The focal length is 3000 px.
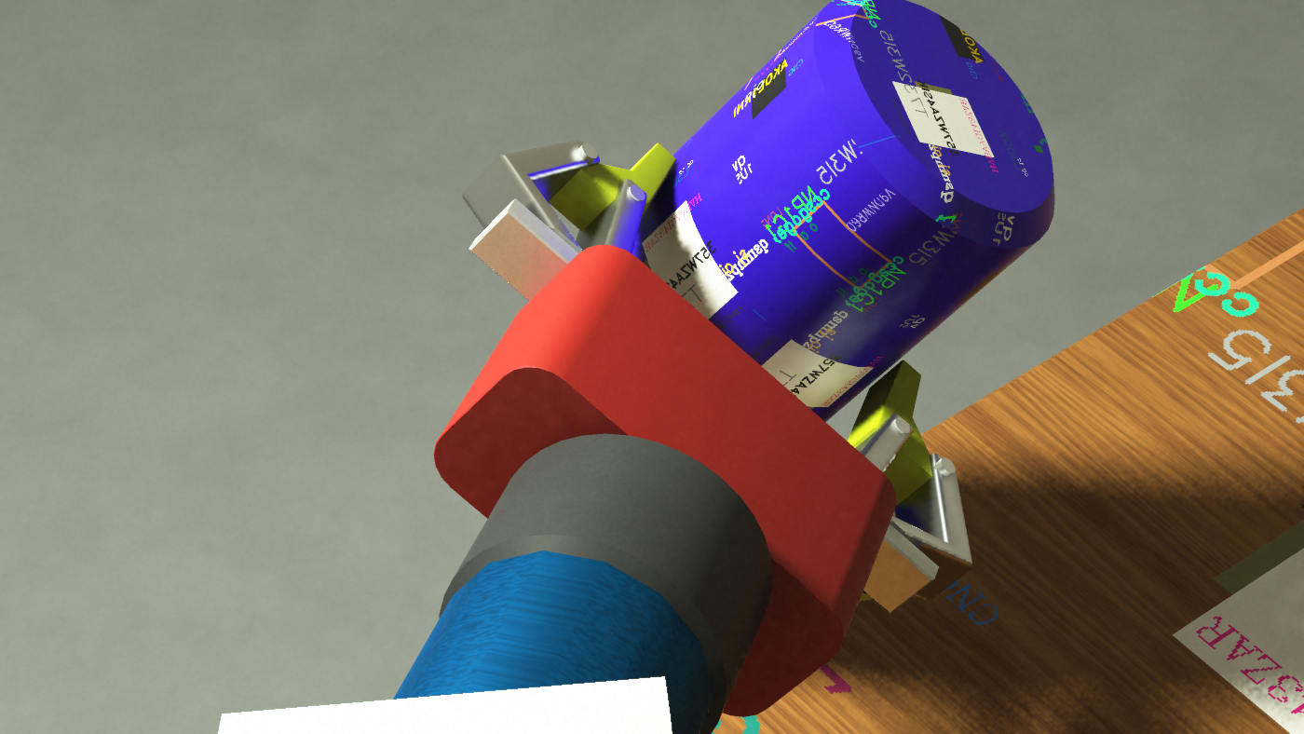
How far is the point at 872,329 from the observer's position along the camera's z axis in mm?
715

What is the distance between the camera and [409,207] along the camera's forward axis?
6.132ft

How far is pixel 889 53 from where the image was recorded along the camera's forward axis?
2.318 feet

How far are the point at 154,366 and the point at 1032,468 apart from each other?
3.311 feet

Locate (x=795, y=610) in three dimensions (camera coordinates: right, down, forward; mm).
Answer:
(31, 52, 647)

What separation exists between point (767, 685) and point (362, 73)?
4.433 ft

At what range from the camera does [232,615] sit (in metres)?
1.630

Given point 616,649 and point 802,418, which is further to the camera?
point 802,418

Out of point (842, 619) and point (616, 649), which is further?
point (842, 619)

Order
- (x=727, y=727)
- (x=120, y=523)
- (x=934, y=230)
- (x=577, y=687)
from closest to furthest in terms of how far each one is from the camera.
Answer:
(x=577, y=687), (x=934, y=230), (x=727, y=727), (x=120, y=523)

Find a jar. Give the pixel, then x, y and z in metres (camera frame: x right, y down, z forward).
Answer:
(852, 197), at (0.046, -0.039, 0.690)

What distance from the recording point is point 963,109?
2.341ft

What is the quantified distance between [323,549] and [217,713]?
0.125 m

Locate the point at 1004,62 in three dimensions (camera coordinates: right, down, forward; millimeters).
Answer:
(229, -197, 1950)

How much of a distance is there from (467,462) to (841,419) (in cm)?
107.9

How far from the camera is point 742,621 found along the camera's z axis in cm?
61.9

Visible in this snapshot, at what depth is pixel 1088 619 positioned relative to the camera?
808mm

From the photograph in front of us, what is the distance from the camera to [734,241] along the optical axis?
711 millimetres
